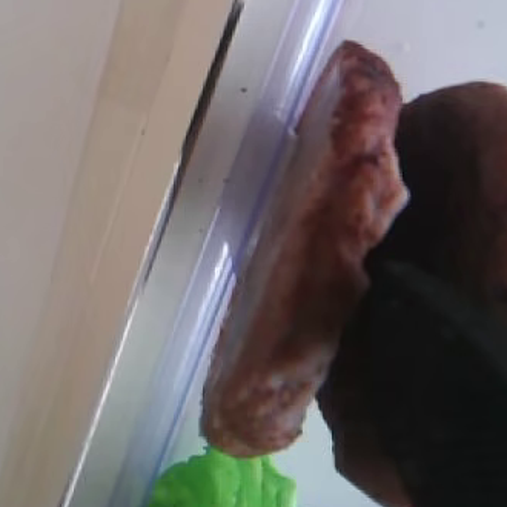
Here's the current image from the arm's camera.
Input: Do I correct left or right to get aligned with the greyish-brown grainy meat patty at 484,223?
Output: right
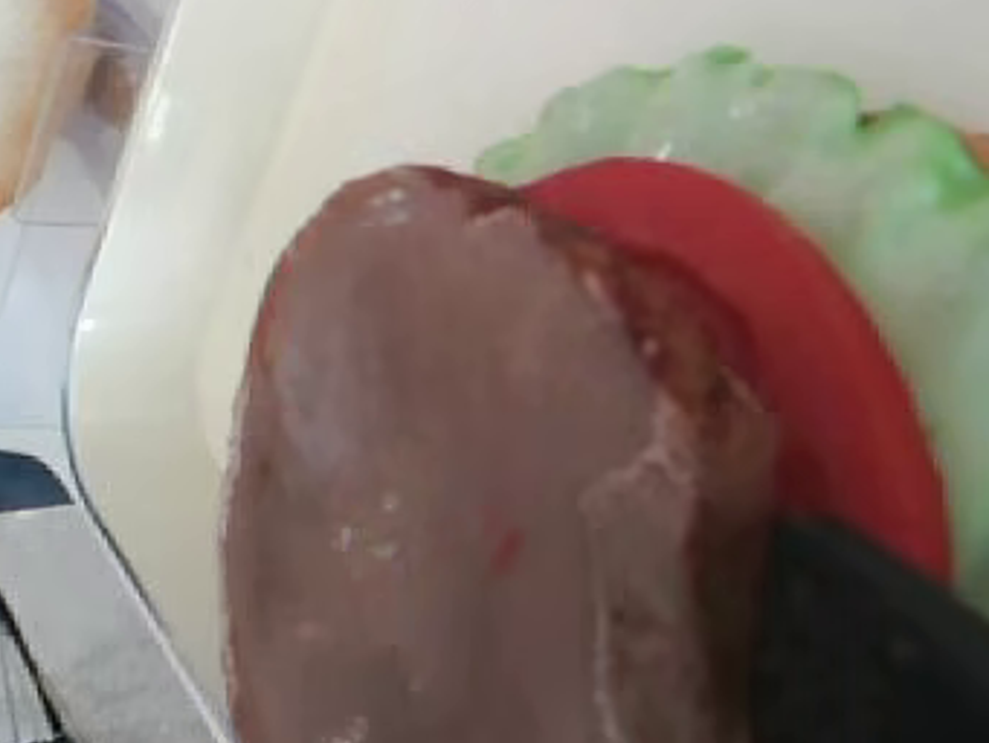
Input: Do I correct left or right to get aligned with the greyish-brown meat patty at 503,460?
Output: right
